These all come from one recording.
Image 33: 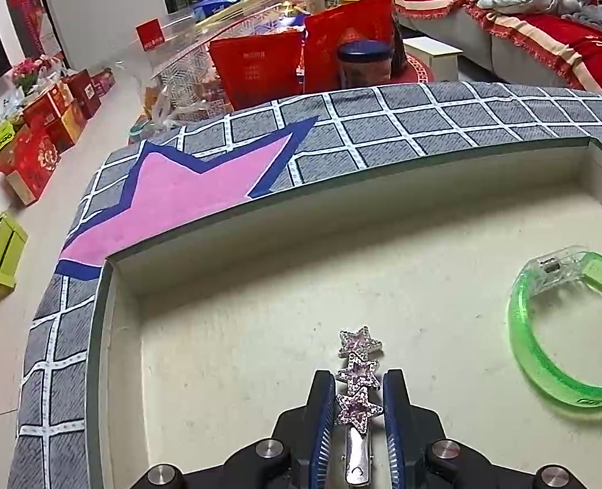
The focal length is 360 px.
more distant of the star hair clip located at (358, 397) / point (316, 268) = Point (316, 268)
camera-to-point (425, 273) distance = 15.5 centimetres
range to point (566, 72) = 79.2 centimetres
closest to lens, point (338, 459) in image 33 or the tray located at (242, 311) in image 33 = Point (338, 459) in image 33
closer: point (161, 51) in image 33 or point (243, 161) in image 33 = Point (243, 161) in image 33
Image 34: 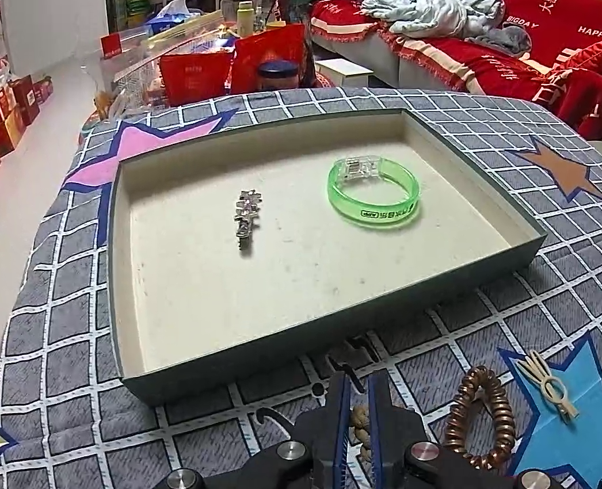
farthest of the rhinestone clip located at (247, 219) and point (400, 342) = The rhinestone clip located at (247, 219)
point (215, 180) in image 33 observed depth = 24.8 centimetres
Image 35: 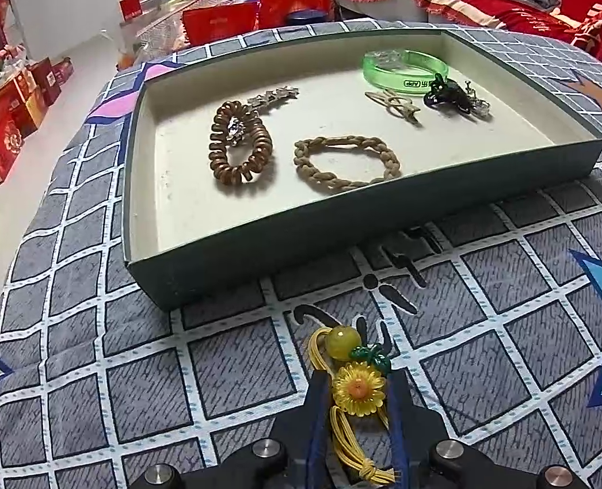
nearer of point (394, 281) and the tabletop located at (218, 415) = The tabletop located at (218, 415)
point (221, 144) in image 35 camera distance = 20.3 centimetres
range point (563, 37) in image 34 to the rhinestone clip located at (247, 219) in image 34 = 177.7 centimetres
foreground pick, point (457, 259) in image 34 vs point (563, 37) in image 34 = Point (457, 259) in image 34
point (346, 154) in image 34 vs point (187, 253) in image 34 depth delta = 9.1 centimetres
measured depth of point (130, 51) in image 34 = 72.8 centimetres
